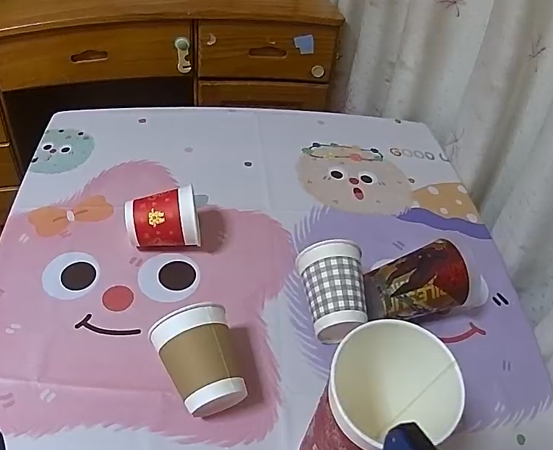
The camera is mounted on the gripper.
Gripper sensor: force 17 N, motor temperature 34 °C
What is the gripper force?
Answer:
The gripper force is 17 N.
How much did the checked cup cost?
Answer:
I can't tell its price from the photo.
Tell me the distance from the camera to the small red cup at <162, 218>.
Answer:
0.495 m
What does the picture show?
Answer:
Several paper cups with different designs are on a table covered with a cartoon-patterned cloth, with a wooden desk and a curtain behind.
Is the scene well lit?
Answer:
Yes, fairly evenly lit.
